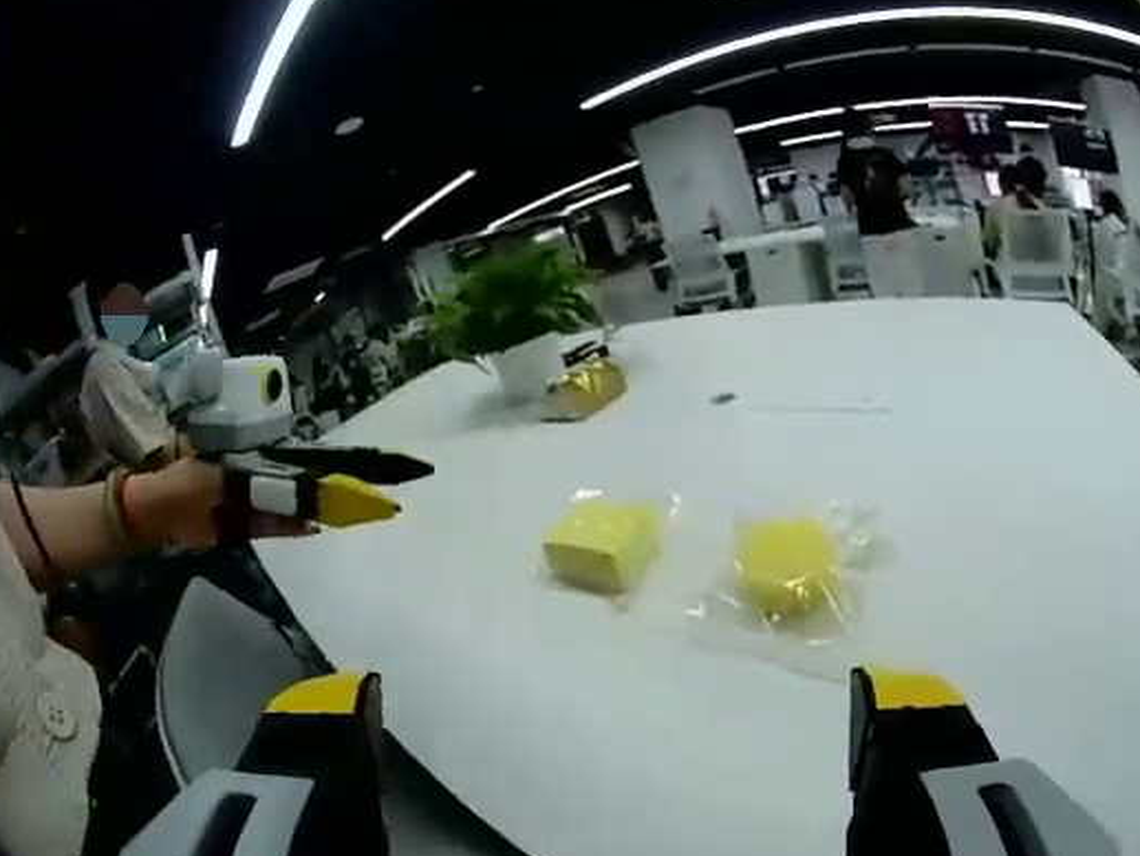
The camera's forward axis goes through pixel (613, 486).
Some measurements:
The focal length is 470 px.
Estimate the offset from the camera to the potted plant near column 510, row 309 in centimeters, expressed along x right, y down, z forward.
(-20.1, -31.7, 84.8)
